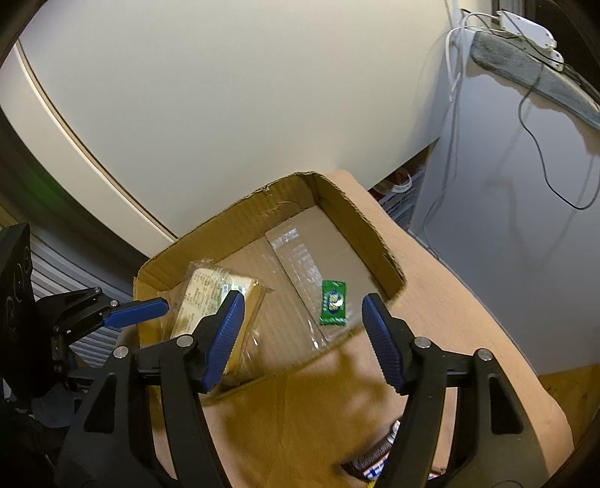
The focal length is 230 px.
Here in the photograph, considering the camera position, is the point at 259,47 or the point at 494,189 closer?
the point at 259,47

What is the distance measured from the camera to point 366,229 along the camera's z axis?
213 mm

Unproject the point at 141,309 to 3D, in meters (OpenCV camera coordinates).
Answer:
(-0.131, 0.055, 0.157)

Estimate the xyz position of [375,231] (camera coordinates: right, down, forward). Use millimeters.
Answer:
(69, -11, 199)

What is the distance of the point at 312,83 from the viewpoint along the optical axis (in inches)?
9.09

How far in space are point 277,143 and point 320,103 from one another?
0.258 feet

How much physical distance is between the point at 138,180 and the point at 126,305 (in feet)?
0.410

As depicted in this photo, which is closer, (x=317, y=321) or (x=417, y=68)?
(x=317, y=321)

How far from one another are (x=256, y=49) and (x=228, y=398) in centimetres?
36.8

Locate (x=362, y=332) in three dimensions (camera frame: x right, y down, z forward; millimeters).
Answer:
(65, 89, 217)

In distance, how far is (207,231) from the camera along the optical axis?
25.7cm

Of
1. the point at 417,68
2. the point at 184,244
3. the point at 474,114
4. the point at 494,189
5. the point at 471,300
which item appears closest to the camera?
the point at 471,300

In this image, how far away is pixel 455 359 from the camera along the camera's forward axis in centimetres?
6.5

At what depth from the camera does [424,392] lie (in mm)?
51

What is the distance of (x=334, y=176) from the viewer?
0.342 m

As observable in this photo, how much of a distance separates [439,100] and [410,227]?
24.01 inches

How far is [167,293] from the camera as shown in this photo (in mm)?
283

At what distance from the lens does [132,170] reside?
17.9 centimetres

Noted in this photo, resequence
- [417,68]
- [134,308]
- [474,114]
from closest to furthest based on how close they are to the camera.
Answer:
[134,308]
[417,68]
[474,114]

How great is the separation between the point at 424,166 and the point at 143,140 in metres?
0.733

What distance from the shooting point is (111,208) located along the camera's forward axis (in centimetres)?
18.1

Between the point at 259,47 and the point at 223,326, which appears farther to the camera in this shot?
the point at 259,47

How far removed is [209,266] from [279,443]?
209 millimetres
